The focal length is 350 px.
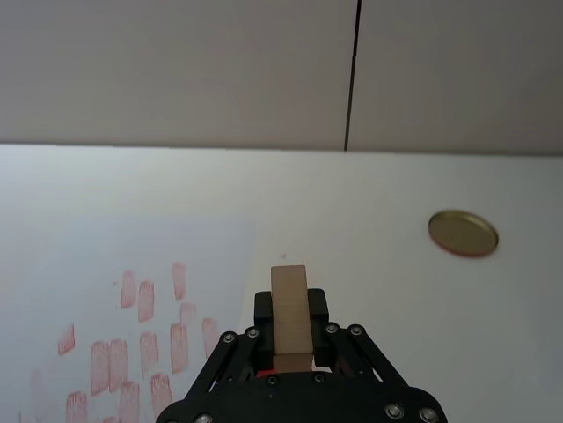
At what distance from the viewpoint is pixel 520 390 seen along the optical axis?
238mm

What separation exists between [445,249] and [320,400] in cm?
28.4

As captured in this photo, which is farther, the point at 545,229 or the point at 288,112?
the point at 288,112

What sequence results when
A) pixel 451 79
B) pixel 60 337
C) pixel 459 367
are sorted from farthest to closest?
1. pixel 451 79
2. pixel 60 337
3. pixel 459 367

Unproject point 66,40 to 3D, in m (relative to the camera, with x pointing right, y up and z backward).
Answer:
(-0.260, 0.210, -0.419)

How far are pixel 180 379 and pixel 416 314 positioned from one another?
0.194m

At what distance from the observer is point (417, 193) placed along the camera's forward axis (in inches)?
15.96

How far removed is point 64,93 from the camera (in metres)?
0.464

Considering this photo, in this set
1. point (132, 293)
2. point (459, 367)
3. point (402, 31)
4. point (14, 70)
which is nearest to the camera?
point (459, 367)

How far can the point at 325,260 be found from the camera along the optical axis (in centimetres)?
33.7

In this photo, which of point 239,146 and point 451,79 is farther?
point 239,146

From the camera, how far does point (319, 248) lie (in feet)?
1.141

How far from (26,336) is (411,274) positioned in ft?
1.097

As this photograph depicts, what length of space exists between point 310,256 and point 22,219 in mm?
327

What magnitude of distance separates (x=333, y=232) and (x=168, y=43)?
0.297 meters

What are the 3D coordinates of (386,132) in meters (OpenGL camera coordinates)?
(0.144, 0.106, -0.462)

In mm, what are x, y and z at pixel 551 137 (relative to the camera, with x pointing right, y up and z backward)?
(354, 96, -446)

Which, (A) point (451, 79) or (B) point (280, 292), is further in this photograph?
(A) point (451, 79)

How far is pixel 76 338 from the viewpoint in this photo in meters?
0.279

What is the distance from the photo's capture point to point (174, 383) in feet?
0.821

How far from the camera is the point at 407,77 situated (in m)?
0.414

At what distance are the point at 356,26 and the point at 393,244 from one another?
0.245 m

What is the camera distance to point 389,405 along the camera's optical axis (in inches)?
3.83
